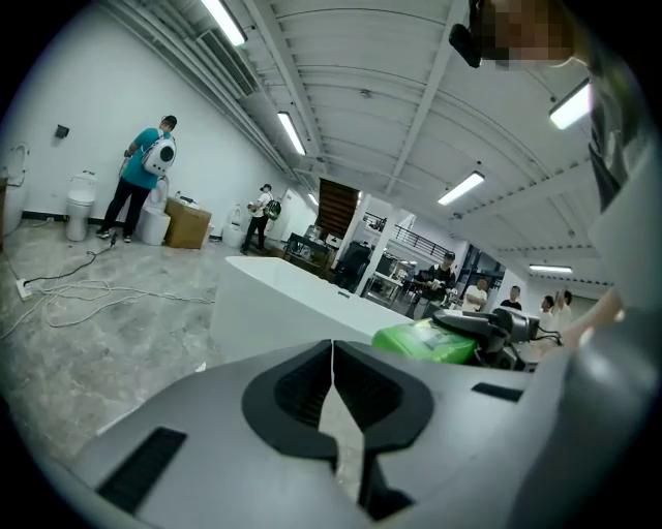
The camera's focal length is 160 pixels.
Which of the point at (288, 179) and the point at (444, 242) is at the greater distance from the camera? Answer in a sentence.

That's the point at (444, 242).

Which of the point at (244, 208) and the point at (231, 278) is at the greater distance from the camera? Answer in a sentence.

That's the point at (244, 208).

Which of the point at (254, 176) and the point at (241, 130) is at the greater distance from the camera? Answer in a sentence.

That's the point at (254, 176).

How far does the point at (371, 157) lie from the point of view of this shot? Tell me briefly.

Maybe 2.78 m.

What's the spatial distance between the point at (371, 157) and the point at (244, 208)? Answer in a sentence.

I'd say 3.43 m.

